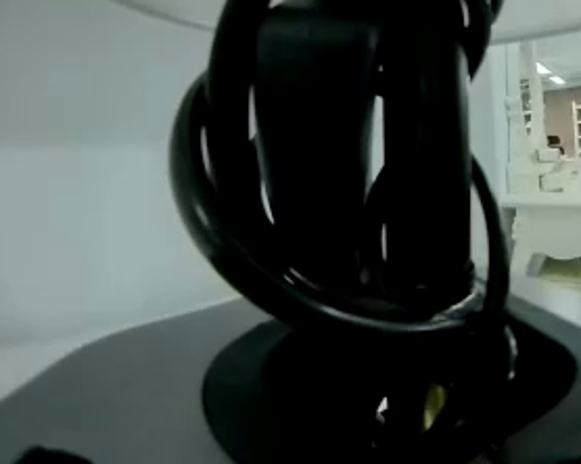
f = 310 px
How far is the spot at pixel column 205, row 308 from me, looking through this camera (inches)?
about 17.9 inches
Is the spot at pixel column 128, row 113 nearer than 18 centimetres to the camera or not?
no
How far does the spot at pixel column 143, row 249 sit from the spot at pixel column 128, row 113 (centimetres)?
about 15.8 centimetres
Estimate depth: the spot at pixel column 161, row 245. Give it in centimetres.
about 42.0 centimetres
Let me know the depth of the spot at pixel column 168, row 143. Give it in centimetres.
about 40.3 centimetres
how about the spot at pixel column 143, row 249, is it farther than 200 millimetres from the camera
yes
